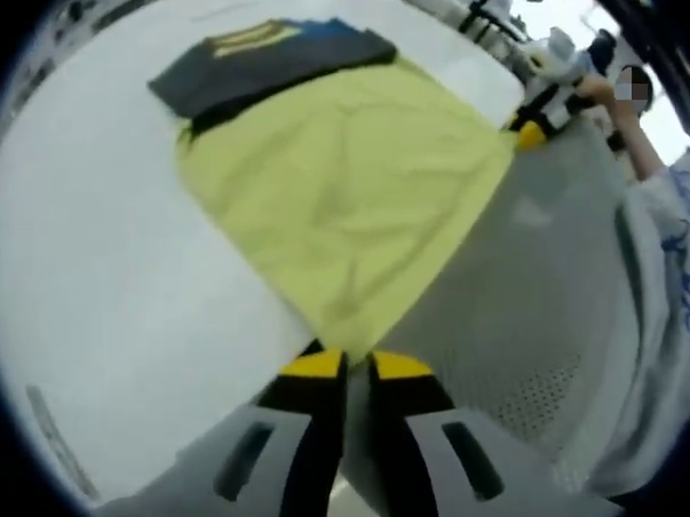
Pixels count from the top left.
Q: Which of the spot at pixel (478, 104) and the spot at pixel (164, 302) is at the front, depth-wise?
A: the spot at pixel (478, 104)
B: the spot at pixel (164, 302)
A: B
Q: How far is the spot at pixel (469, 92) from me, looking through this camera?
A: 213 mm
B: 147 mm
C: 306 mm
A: C
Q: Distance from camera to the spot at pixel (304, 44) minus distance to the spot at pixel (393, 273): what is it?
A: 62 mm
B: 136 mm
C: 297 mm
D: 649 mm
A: A
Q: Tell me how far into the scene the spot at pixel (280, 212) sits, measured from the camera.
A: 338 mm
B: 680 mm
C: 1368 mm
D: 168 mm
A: D
